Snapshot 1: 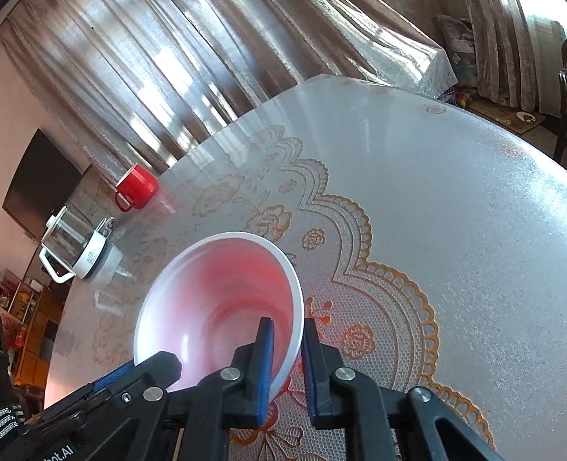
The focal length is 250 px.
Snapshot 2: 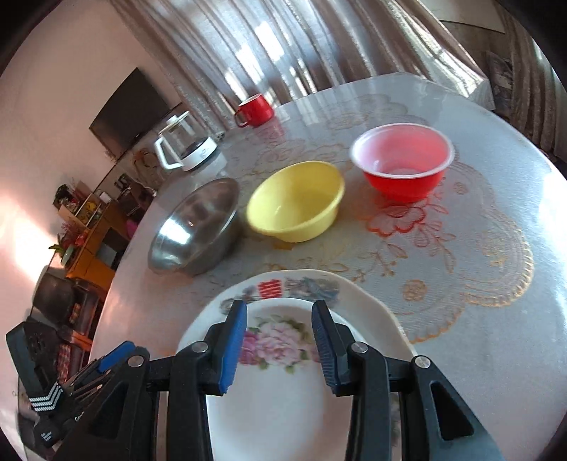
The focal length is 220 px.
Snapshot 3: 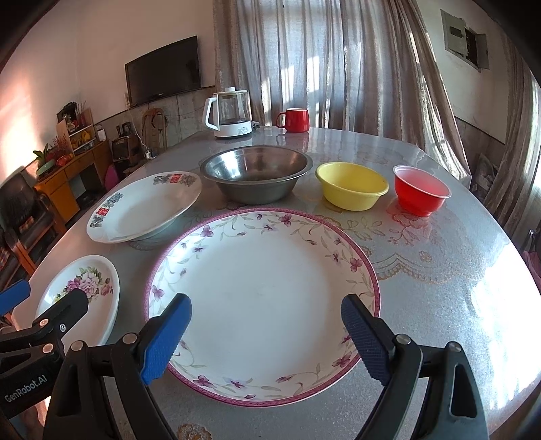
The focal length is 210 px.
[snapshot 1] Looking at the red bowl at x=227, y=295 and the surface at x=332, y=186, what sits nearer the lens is the red bowl at x=227, y=295.
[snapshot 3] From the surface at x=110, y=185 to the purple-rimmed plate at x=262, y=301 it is 2.88 meters.
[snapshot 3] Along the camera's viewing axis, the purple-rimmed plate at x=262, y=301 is 0.18 meters out.
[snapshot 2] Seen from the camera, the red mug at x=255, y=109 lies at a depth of 0.56 meters.
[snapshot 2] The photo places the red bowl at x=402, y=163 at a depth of 0.24 meters.
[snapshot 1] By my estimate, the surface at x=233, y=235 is 0.16 meters from the camera.
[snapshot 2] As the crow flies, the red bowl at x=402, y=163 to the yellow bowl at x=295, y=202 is 0.16 meters.
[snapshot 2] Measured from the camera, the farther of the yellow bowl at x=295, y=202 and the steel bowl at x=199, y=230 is the steel bowl.
